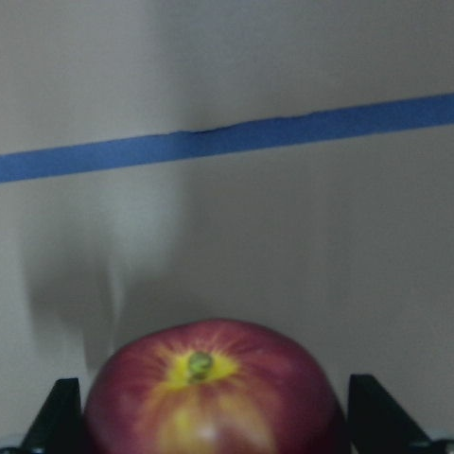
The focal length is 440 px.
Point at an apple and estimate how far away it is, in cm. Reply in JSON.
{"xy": [216, 385], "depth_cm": 14.1}
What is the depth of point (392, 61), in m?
0.139
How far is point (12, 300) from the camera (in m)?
0.163
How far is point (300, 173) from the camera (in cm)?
14.8
